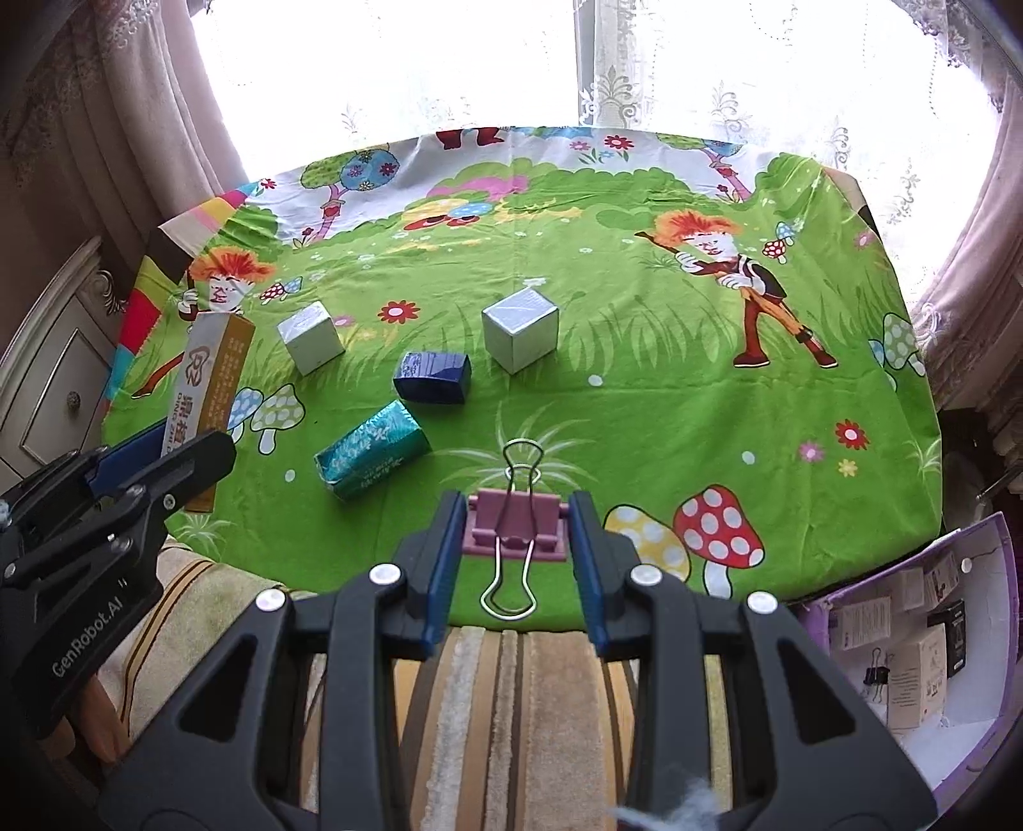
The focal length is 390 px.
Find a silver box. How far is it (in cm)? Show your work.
Position in the image: (520, 324)
Opposite edges: (486, 348), (557, 308)
Apparent size = sqrt((557 - 486)^2 + (348 - 308)^2) = 81 px
Actual size ≈ 5.9 cm
Distance from the camera = focal length * actual size / apparent size = 390 * 5.9 / 81 = 28.4 cm
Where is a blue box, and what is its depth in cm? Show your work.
Position in the image: (424, 376)
Opposite edges: (431, 403), (433, 352)
Apparent size = sqrt((433 - 431)^2 + (403 - 352)^2) = 51 px
Actual size ≈ 3.6 cm
Distance from the camera = focal length * actual size / apparent size = 390 * 3.6 / 51 = 27.5 cm
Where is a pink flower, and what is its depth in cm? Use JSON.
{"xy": [811, 451], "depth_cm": 22.3}
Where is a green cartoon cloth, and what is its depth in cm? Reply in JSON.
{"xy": [733, 394], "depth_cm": 25.9}
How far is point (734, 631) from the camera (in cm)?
6.1
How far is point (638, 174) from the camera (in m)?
0.473
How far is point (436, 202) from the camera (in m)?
0.489
